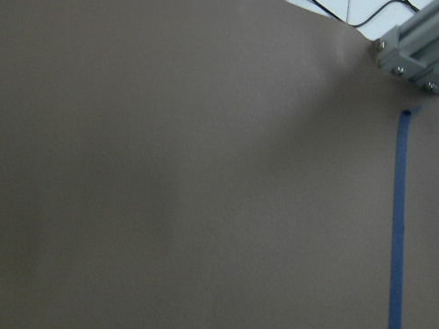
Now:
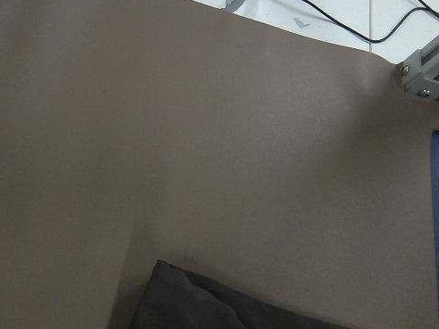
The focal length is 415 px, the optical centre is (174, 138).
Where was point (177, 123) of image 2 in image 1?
[134, 68]
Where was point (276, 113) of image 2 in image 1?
[243, 72]
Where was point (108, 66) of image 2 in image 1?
out of view
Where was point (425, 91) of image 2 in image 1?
[399, 69]
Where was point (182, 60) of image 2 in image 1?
[147, 3]
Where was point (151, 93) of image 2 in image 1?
[109, 33]
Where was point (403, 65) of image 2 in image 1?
[380, 41]
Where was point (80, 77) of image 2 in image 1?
[30, 5]
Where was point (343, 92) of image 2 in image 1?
[316, 60]
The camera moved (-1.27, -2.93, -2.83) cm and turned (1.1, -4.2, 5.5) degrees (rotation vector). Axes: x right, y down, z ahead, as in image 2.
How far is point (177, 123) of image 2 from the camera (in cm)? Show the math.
In image 1: (134, 68)
Lens distortion: small
With the camera's turn undone = (134, 68) rotated by (-1.1, 4.2, -5.5) degrees = (158, 79)
Shift in y = 79 - 123 = -44 px
Pixels from centre = 79 - 138 = -59 px
Depth = (focal length × move down - pixels from centre × move ahead) / shift = (415 × (-2.93) - (-59) × (-2.83)) / (-44) = (-1215.95 - 166.97) / (-44) = -1382.92 / (-44) = 31.4 cm
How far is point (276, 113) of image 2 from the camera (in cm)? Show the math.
In image 1: (243, 72)
Lens distortion: small
With the camera's turn undone = (243, 72) rotated by (-1.1, 4.2, -5.5) degrees = (268, 71)
Shift in y = 71 - 113 = -42 px
Pixels from centre = 71 - 138 = -67 px
Depth = (focal length × move down - pixels from centre × move ahead) / shift = (415 × (-2.93) - (-67) × (-2.83)) / (-42) = (-1215.95 - 189.61) / (-42) = -1405.56 / (-42) = 33.5 cm
